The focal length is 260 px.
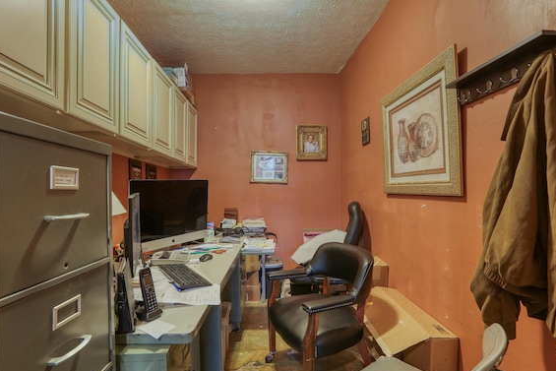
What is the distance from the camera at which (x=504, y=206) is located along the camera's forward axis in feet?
2.67

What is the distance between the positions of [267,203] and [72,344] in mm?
2553

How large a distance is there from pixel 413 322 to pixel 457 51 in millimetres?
1481

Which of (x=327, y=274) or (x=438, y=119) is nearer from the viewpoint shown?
(x=438, y=119)

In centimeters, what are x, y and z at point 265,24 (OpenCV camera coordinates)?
(-11, -136, 224)

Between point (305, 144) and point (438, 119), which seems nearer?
point (438, 119)

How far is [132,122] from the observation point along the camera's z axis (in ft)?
5.59

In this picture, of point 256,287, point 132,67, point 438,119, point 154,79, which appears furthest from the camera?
point 256,287

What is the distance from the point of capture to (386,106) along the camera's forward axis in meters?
2.02

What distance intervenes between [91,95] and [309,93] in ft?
8.03

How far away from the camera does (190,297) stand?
118 centimetres

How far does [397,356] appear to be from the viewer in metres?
1.48

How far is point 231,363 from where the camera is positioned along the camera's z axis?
73.4 inches

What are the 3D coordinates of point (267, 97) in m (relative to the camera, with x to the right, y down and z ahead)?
(-0.13, -1.07, 3.23)

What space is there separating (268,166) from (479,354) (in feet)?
8.26

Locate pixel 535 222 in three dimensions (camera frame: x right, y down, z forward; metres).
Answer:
(0.75, 0.11, 0.74)

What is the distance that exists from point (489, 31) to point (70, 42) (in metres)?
1.84

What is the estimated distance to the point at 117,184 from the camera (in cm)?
213

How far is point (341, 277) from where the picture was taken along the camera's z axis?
1781 mm

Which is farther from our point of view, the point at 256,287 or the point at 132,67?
the point at 256,287

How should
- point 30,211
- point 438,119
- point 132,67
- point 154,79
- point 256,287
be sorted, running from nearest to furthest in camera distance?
1. point 30,211
2. point 438,119
3. point 132,67
4. point 154,79
5. point 256,287

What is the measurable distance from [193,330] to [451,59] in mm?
1712

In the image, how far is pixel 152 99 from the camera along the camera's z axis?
1.99 m
